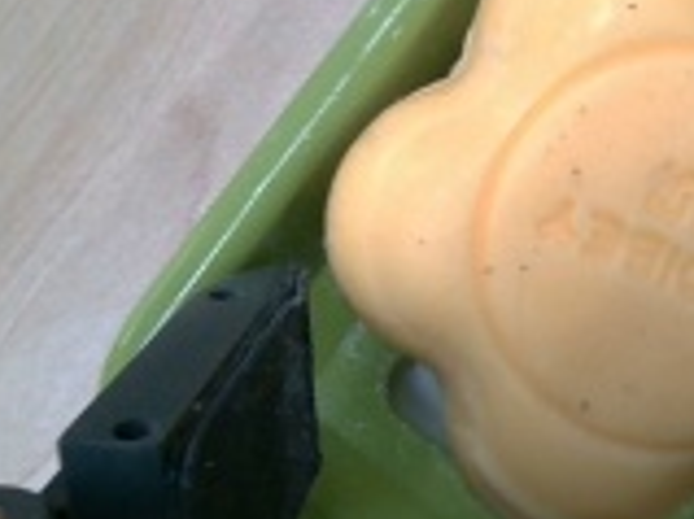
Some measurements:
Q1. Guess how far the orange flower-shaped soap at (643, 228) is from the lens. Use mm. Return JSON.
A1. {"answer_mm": 71}

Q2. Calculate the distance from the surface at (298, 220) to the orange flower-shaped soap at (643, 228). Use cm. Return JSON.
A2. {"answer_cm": 4.6}

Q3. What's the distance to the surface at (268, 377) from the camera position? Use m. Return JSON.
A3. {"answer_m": 0.086}

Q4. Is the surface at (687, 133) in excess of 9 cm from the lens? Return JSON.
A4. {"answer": false}

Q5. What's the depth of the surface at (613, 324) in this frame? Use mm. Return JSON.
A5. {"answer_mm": 72}

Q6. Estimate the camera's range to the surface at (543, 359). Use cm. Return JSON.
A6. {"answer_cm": 7.3}

